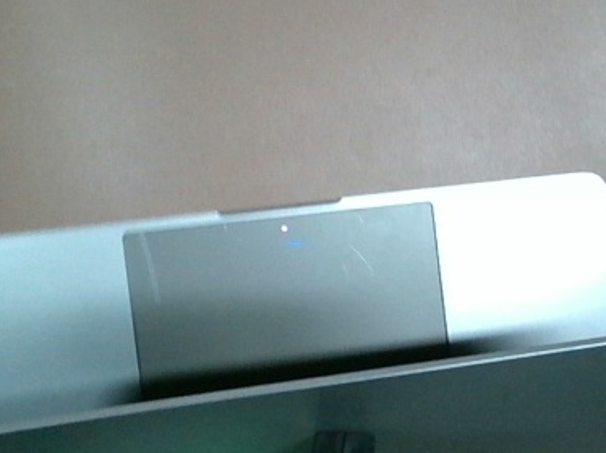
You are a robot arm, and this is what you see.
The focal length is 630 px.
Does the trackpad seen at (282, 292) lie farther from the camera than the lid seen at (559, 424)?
Yep
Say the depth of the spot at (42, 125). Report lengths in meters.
Roughly 0.286 m from the viewpoint.
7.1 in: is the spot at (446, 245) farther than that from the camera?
Yep
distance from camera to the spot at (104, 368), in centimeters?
It's 27.7 cm away.
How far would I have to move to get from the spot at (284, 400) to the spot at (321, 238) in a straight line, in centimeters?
approx 13.1 cm
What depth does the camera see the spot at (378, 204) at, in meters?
Estimated at 0.281 m.
